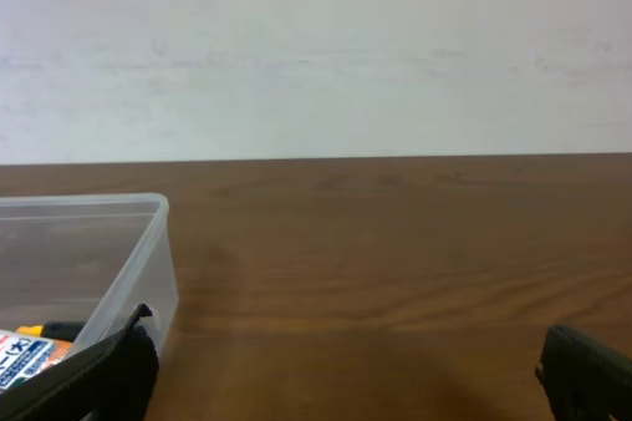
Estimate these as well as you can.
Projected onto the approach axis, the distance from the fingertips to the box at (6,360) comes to 4in.
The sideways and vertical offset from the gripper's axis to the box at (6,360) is 8in to the left and 5in down.
